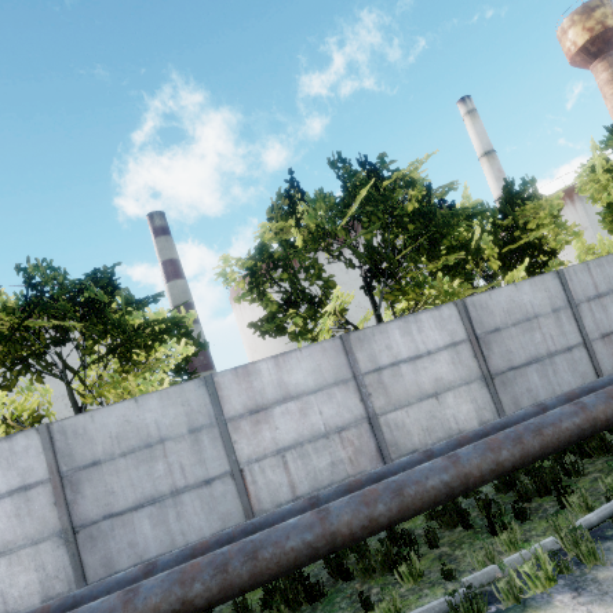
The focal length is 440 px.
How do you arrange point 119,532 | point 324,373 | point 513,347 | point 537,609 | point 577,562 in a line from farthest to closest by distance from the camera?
1. point 513,347
2. point 324,373
3. point 119,532
4. point 577,562
5. point 537,609

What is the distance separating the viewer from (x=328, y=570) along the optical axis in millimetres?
6832

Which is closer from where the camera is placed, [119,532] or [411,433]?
[119,532]

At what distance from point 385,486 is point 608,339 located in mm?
8163

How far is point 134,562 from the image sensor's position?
24.3ft

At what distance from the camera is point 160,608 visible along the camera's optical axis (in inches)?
188

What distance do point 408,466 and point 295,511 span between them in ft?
6.25

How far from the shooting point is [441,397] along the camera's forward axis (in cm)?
939

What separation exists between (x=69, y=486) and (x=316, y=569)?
4.45 m

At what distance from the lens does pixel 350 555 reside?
7.14 meters

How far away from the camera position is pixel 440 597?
4.97 m

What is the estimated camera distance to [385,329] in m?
9.56

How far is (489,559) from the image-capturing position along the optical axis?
5.04 meters

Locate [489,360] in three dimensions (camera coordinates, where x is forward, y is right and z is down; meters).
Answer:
(9.78, 4.14, 1.25)

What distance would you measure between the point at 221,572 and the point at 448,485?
3.11m

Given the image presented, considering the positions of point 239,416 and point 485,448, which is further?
point 239,416

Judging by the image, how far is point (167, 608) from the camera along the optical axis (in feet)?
15.7

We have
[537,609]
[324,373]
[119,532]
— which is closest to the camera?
[537,609]

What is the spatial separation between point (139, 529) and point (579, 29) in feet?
271

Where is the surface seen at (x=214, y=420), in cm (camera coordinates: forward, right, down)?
(832, -175, 221)

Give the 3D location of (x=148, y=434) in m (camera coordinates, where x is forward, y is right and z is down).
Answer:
(8.02, -2.89, 2.38)

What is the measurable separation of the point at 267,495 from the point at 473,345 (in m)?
5.51

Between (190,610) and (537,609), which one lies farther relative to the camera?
(190,610)
